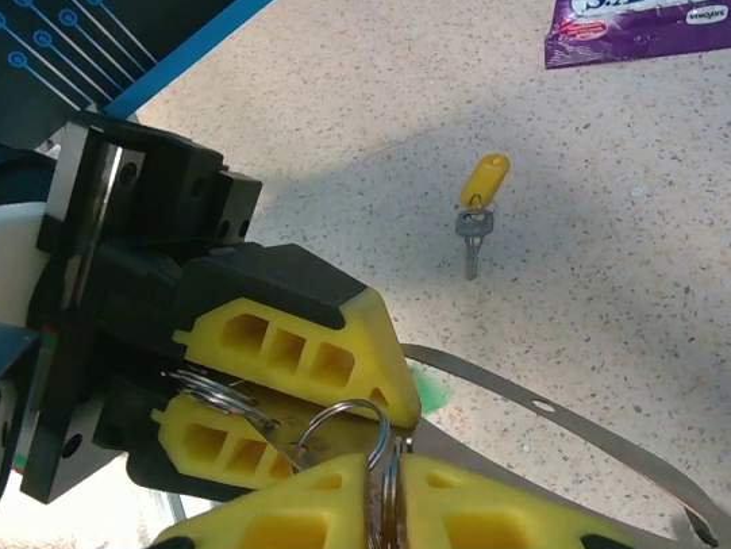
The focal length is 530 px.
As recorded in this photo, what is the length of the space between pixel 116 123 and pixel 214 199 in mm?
36

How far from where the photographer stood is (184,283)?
12.3cm

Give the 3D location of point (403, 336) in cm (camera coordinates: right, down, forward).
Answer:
(2.5, 4.1, 35.1)

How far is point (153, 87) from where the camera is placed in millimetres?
646

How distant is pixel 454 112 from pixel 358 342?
333 millimetres

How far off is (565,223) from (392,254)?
0.119 metres

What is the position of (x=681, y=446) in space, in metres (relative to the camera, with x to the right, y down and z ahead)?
(0.160, 0.087, 0.261)

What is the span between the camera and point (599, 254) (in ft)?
1.056

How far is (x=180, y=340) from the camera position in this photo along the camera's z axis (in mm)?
126

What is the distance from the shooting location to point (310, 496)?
0.241ft

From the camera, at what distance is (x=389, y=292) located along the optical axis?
37.0cm

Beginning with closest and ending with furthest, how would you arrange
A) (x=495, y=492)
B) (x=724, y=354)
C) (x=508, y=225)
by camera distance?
1. (x=495, y=492)
2. (x=724, y=354)
3. (x=508, y=225)

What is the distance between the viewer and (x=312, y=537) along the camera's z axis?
71 mm

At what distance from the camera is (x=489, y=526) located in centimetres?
7.1

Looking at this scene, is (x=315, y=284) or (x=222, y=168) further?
(x=222, y=168)

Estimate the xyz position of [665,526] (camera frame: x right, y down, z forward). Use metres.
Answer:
(0.146, 0.123, 0.249)

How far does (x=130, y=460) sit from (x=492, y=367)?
0.750 ft

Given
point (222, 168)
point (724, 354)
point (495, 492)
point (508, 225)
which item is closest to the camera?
point (495, 492)

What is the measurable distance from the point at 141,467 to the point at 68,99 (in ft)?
2.113

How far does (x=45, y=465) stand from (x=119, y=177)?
7.4 centimetres

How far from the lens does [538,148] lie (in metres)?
0.373

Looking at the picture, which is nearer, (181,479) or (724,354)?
(181,479)

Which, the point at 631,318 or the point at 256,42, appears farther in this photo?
the point at 256,42
